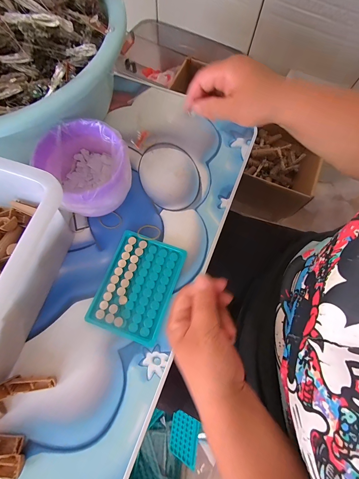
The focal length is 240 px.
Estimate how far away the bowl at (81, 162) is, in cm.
32.6
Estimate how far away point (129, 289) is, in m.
0.314
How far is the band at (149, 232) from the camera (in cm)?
34.3
